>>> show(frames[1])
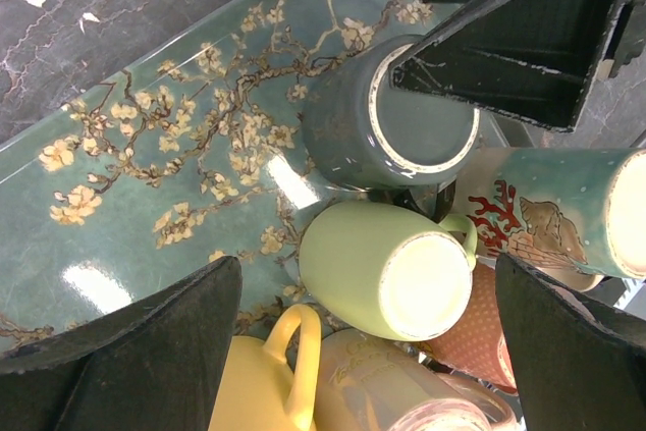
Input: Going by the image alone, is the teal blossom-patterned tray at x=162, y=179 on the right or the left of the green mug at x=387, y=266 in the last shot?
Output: left
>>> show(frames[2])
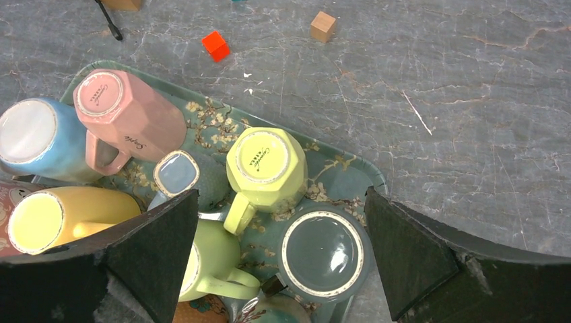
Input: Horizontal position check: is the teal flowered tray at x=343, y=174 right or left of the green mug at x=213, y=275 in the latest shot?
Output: right
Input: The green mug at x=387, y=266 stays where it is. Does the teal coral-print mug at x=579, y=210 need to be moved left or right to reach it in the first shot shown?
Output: left
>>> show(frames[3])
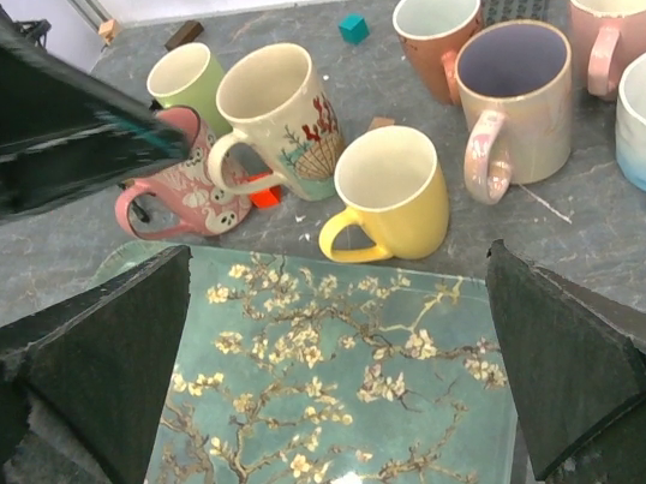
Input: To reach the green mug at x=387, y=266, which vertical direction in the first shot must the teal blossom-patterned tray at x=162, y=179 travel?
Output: down
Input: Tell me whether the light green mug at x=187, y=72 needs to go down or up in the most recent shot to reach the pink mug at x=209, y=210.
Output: down
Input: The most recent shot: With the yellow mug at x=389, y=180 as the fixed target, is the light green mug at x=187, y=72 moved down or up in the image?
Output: down
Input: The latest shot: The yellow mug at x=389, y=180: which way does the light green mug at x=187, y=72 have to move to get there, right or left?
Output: right
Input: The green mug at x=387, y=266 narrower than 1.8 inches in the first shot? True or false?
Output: False
